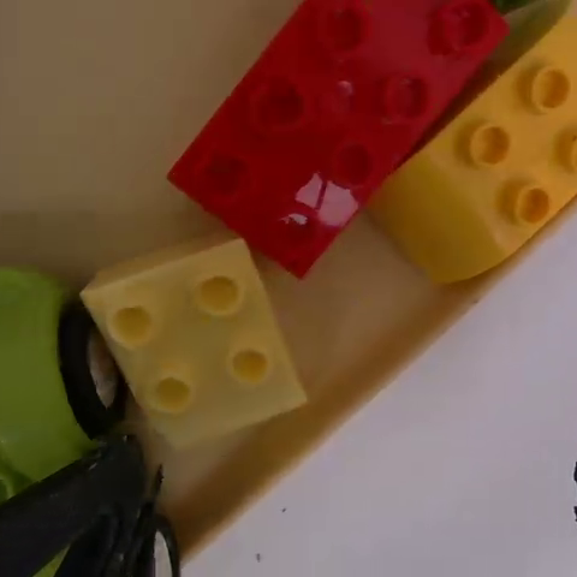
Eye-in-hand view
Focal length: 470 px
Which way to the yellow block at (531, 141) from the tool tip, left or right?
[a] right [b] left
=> a
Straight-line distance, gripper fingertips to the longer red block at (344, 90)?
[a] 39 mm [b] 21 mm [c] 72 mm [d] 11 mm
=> c
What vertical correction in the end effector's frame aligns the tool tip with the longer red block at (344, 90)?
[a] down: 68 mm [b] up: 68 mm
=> b
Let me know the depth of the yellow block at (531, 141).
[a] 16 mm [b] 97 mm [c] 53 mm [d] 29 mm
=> b
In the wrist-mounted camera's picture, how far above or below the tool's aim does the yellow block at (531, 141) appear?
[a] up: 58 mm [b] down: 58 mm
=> a
